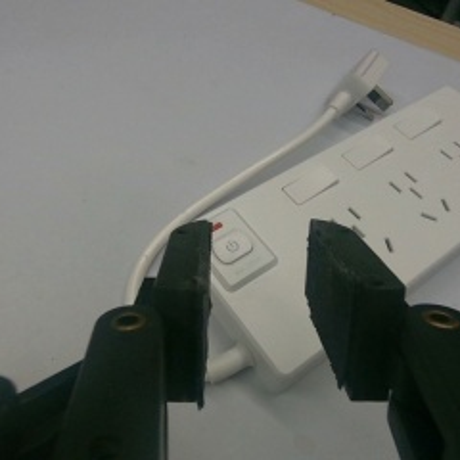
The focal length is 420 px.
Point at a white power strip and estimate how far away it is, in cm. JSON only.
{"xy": [426, 177], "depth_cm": 22.6}
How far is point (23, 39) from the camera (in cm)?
33.2
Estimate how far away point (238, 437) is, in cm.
17.4
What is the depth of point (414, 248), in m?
0.200
